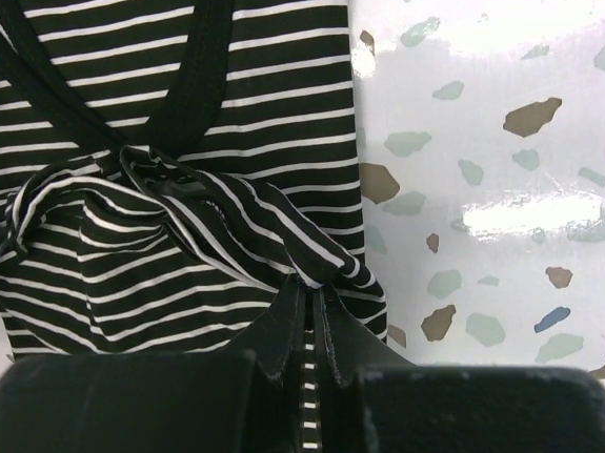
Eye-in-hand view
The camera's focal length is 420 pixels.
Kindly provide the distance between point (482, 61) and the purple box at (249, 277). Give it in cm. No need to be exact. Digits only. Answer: not visible
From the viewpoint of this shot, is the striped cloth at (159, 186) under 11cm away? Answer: no
